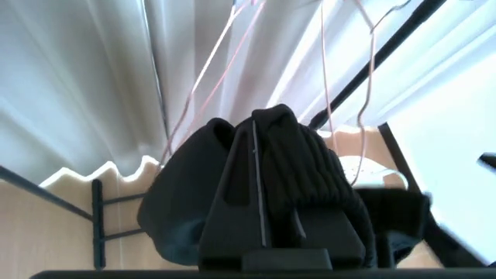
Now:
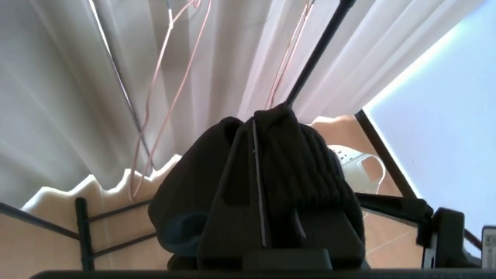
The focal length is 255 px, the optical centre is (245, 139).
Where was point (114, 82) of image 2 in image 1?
[147, 72]
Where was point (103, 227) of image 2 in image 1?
[116, 211]
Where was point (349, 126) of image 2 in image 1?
[372, 138]
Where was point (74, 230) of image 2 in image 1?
[89, 211]
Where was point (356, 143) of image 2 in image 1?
[378, 157]
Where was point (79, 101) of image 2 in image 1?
[110, 88]
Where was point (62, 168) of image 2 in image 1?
[83, 150]
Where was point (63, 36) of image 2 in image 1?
[106, 22]
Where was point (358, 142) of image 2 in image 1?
[380, 156]
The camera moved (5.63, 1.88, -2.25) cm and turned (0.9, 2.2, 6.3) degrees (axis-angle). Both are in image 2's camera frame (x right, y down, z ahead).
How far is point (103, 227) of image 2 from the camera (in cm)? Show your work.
Match in image 1: (116, 211)
Lens distortion: small
Corrected for the turn = (116, 211) rotated by (-0.9, -2.2, -6.3) degrees = (112, 231)
Shift in x = 112 - 103 = 9 px, too small to triangulate
Depth ≈ 117.9 cm
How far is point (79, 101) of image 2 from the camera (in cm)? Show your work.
Match in image 1: (110, 88)
Lens distortion: small
Corrected for the turn = (110, 88) rotated by (-0.9, -2.2, -6.3) degrees = (93, 107)
Shift in x = 93 - 79 = 14 px
Pixels from centre = 93 - 245 = -152 px
Depth = (focal length * move right - pixels from centre * move ahead) / shift = (255 * 5.63 - (-152) * (-2.25)) / 14 = (1435.65 - 342) / 14 = 1093.65 / 14 = 78.1 cm
